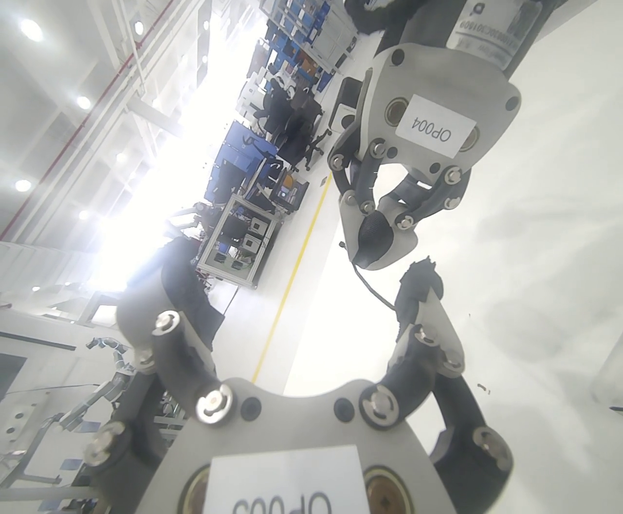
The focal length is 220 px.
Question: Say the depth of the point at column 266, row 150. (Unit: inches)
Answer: ~158.0 in

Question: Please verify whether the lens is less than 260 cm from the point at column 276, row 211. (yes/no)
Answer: no

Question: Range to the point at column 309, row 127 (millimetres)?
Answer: ~3605 mm

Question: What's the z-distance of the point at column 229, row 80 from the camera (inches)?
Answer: ~220.7 in

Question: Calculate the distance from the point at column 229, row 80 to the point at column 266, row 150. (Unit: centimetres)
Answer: ~325.7 cm

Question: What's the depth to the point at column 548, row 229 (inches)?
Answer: ~9.3 in

